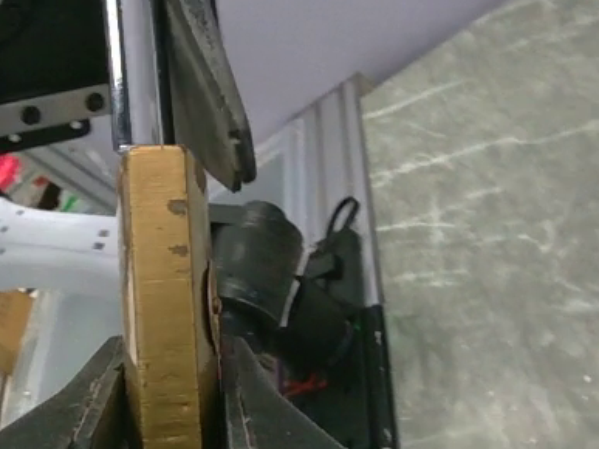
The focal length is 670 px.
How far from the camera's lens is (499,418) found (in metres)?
0.403

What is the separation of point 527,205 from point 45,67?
363 mm

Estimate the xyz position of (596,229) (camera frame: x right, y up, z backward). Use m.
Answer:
(0.177, -0.004, -0.432)

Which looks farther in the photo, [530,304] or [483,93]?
[483,93]

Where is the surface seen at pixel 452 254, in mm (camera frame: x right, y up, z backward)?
(106, -22, -496)

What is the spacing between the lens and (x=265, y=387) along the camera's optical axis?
10.8 cm

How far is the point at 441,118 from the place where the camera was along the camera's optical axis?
585mm

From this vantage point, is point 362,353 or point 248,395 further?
point 362,353

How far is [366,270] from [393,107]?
0.576ft

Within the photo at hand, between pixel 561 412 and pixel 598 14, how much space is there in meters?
0.303

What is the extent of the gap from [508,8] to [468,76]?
7.0cm

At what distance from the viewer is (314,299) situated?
0.475 meters

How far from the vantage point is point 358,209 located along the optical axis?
0.548 m

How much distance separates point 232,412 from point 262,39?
60.6cm

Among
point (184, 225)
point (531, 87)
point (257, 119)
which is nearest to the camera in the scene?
point (184, 225)

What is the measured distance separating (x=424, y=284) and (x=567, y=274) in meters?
0.100

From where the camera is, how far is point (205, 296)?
0.117 meters

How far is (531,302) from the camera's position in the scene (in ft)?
1.423

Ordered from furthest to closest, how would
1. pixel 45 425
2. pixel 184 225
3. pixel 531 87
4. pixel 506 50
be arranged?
pixel 506 50, pixel 531 87, pixel 184 225, pixel 45 425

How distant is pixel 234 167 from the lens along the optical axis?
137 millimetres

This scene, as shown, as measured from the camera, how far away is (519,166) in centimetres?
50.0

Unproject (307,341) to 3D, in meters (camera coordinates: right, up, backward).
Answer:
(0.004, -0.081, -0.468)

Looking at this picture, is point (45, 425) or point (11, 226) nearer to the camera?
point (45, 425)
